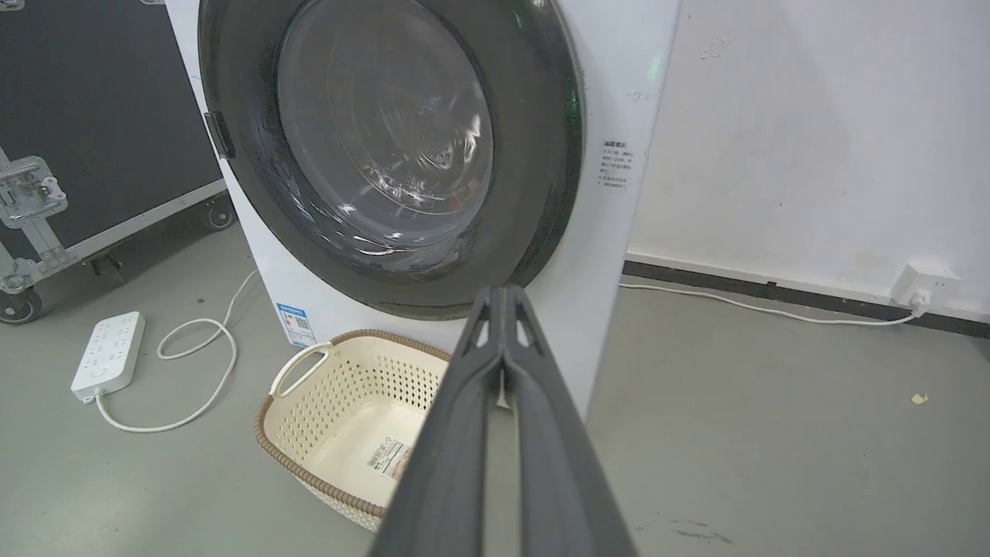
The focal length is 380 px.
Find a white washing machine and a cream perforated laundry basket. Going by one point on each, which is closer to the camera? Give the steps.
White washing machine: at (431, 124), depth ≈ 46.7 cm
Cream perforated laundry basket: at (338, 424), depth ≈ 66.0 cm
Compare the depths: 46.7 < 66.0
Closer: white washing machine
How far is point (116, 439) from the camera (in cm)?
64.6
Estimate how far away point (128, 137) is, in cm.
94.0
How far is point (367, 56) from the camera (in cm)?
44.0
